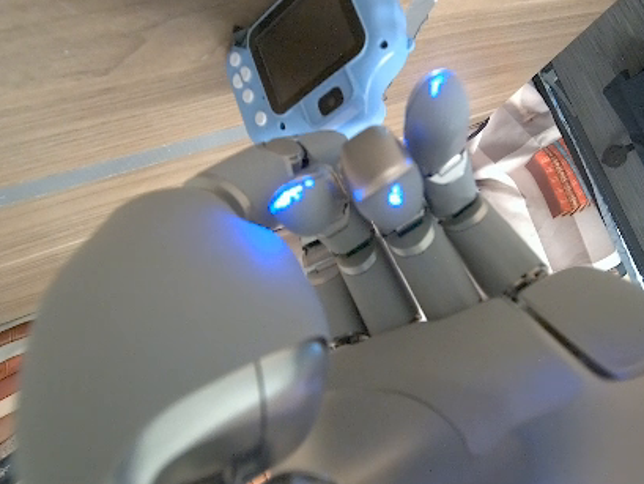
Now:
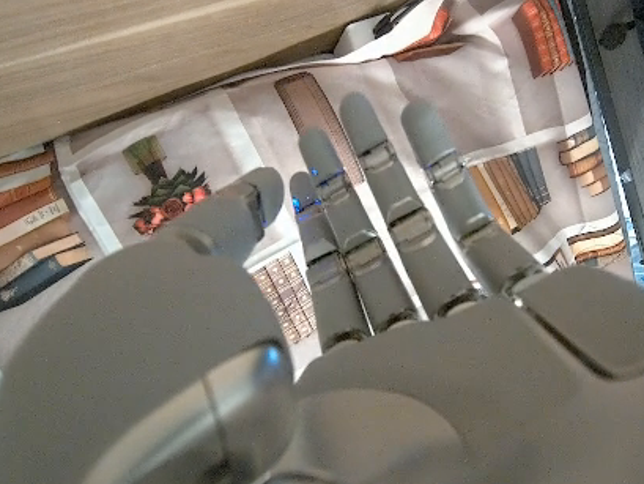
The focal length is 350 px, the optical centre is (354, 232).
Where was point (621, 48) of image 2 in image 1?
[624, 166]
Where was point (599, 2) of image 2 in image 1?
[594, 126]
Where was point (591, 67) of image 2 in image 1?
[597, 183]
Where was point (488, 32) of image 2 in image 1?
[503, 176]
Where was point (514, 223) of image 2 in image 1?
hidden
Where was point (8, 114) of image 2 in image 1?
[39, 285]
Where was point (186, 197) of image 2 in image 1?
hidden
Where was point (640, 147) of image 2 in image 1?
out of view
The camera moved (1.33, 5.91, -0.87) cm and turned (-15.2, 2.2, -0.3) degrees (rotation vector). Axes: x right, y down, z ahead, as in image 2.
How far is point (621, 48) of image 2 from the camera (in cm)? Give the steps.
Match in image 1: (624, 166)
Lens distortion: small, but non-square pixels can throw off triangulation
Depth ~ 178.9 cm
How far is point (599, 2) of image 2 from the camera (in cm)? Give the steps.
Match in image 1: (594, 126)
Lens distortion: small, but non-square pixels can throw off triangulation
Depth ~ 179.4 cm
